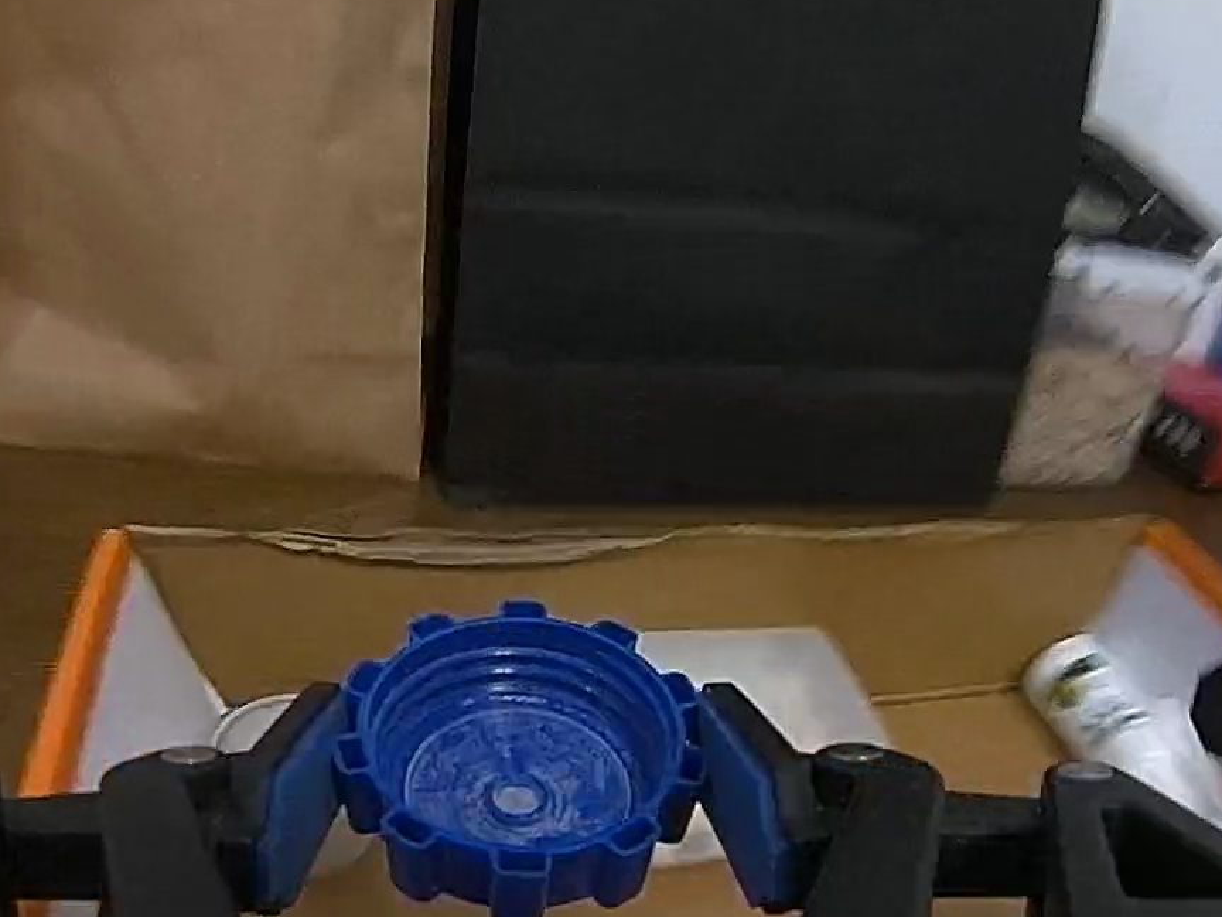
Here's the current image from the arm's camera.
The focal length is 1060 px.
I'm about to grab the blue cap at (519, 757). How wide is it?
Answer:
Around 4.8cm
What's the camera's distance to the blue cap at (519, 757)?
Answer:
Around 15.2cm
